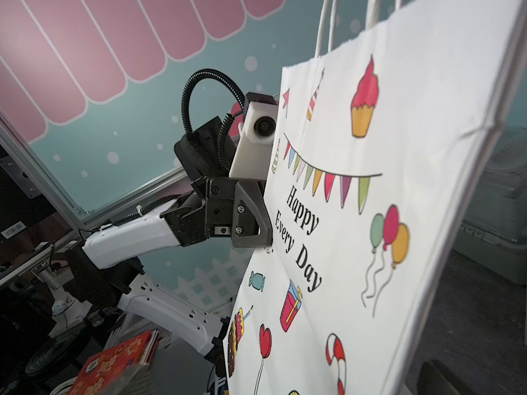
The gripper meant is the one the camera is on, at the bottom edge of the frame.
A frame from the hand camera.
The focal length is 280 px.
the paper bag located at <386, 247> forward separation from fingertips along the approach axis ... 1.4 cm.
Image vertical correction to aim the fingers at the paper bag located at <386, 247> ... Up.
the paper bag located at <386, 247> offset left or right of the jaws ... 3.2 cm to the right.
